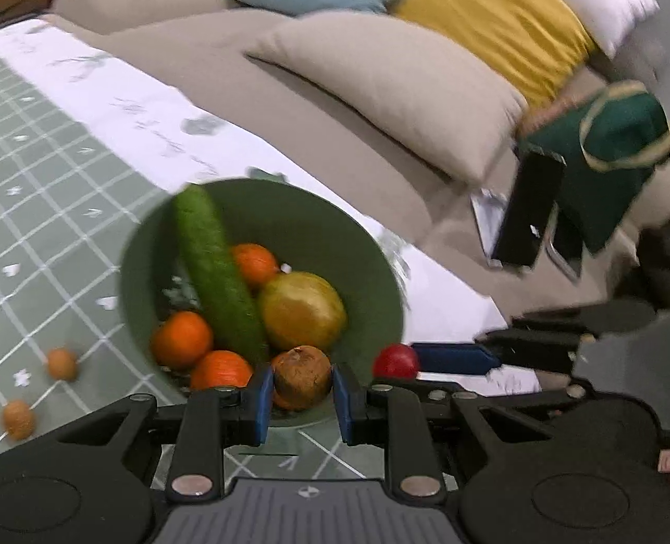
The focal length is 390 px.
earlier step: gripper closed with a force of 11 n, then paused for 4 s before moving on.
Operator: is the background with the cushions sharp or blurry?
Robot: a bit soft and blurry
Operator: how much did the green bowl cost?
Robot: can't tell from the photo
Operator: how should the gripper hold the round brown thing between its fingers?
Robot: keep a steady, gentle grip on it so it doesn't slip or roll out.
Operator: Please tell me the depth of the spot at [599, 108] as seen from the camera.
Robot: 50.5 centimeters
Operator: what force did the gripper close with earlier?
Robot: it closed with a force of 11 n.
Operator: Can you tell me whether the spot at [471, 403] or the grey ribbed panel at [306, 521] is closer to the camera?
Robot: the grey ribbed panel at [306, 521]
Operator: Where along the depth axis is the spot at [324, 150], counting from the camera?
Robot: 49.9 centimeters
